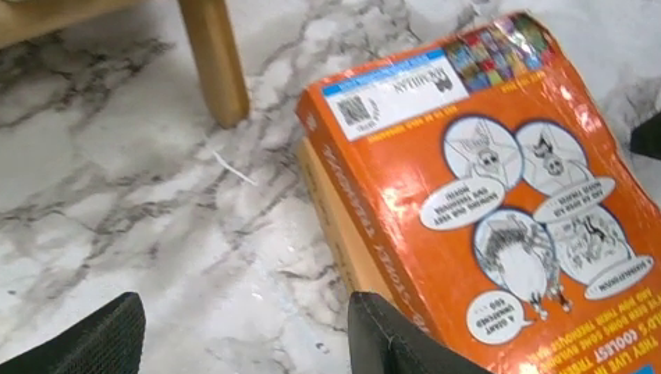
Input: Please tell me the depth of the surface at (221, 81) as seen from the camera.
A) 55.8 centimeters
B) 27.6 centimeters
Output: B) 27.6 centimeters
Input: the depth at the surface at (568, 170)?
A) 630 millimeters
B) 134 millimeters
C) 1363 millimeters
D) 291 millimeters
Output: D) 291 millimeters
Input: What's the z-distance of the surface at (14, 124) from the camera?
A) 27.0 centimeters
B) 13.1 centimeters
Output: A) 27.0 centimeters
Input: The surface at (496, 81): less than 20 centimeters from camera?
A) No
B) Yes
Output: A) No
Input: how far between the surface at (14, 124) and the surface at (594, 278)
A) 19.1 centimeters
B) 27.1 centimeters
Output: B) 27.1 centimeters
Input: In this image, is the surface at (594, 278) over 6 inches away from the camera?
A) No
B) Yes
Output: B) Yes
